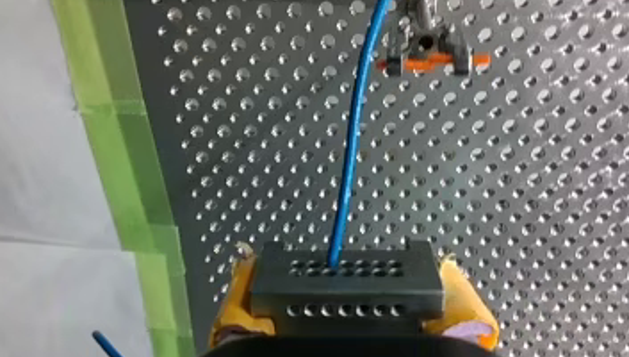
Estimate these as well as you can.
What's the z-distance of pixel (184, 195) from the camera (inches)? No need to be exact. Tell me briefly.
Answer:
Along the camera's viewing axis, pixel (184, 195) is 17 in out.
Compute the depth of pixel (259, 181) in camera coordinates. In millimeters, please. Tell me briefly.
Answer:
The depth of pixel (259, 181) is 410 mm.
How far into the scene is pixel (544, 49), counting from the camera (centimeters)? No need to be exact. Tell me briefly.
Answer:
Relative to the camera, pixel (544, 49) sits at a depth of 34 cm.
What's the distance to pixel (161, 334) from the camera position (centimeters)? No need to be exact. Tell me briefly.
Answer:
In this image, the depth of pixel (161, 334) is roughly 49 cm.
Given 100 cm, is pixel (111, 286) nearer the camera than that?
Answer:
yes
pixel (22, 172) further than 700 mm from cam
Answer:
no
